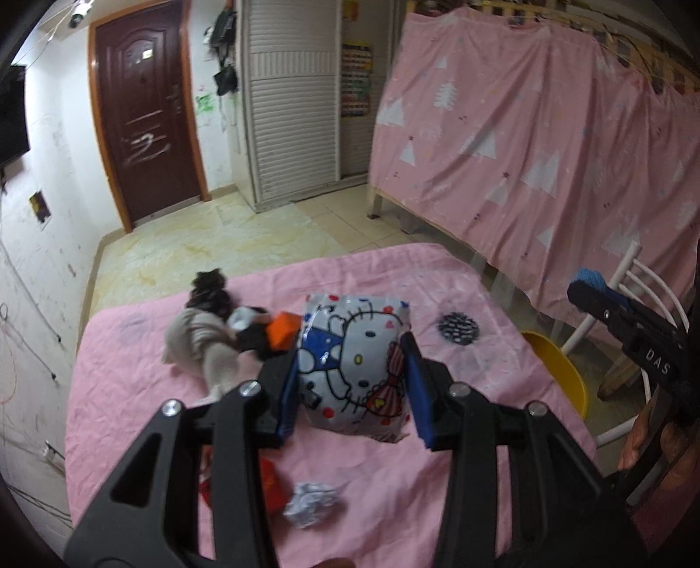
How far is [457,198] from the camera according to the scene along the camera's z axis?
4.292 feet

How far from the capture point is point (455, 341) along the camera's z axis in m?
0.279

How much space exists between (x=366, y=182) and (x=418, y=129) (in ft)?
3.747

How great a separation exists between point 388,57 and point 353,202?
4.629 ft

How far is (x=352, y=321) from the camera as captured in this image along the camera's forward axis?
0.103 m

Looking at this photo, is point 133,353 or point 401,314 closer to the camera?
point 401,314

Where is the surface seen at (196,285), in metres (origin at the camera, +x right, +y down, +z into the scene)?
(-0.180, 0.011, 0.270)

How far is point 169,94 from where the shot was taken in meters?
1.419

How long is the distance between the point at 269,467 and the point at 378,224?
1.831 meters

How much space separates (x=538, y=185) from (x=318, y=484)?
4.319 ft

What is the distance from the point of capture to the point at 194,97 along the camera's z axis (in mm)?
1555

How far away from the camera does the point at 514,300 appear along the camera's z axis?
1.203 m

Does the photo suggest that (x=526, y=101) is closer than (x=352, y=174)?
Yes

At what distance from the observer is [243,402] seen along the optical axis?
0.222 ft

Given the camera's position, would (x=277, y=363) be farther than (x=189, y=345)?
No

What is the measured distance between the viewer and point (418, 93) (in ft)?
4.107

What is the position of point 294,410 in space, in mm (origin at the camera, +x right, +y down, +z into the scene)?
(-20, 46, 82)
